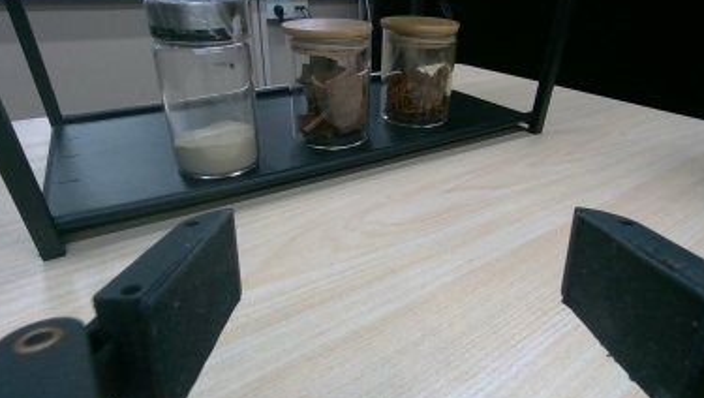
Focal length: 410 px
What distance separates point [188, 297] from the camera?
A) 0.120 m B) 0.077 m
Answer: B
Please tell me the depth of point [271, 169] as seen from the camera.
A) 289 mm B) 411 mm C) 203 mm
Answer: A
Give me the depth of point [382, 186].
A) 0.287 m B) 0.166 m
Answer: A
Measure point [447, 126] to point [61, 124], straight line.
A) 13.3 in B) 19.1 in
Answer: A
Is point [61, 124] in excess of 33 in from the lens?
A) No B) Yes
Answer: A
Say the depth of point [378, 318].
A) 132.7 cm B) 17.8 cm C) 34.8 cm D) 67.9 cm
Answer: B
